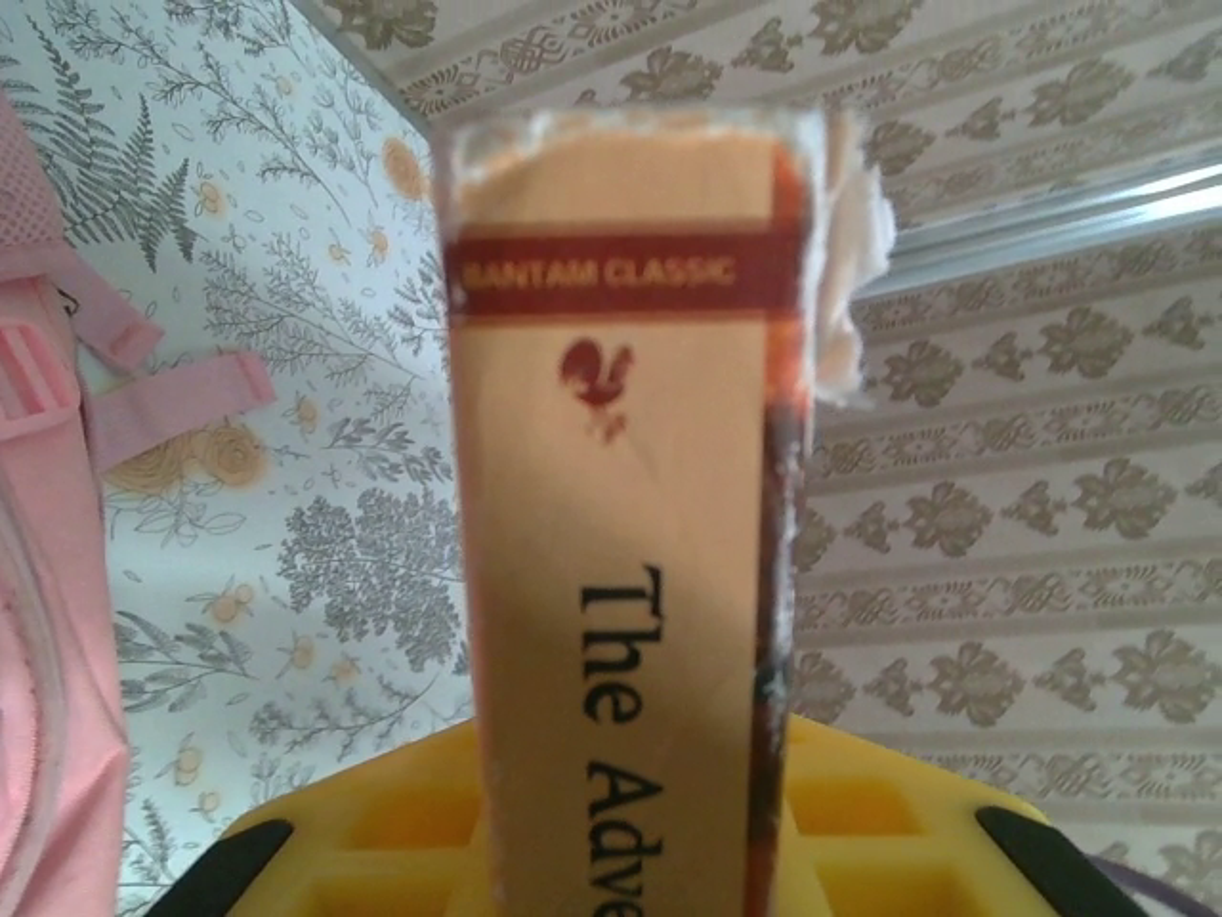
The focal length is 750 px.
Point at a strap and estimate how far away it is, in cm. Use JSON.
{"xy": [163, 405], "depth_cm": 30.3}
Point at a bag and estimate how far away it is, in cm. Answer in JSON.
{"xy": [62, 438], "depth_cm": 21.2}
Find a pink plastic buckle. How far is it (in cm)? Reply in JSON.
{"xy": [41, 392], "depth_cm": 21.1}
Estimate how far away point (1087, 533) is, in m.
0.61
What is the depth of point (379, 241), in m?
0.45
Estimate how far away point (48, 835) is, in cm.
18.8
